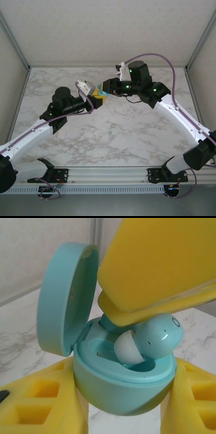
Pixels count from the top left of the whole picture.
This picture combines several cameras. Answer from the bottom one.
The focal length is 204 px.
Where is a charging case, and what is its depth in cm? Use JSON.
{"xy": [123, 387], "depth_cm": 6.7}
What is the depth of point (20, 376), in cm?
39.8
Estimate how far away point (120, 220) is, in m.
0.76
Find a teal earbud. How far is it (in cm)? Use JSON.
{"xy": [157, 337], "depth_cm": 7.0}
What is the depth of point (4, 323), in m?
0.50
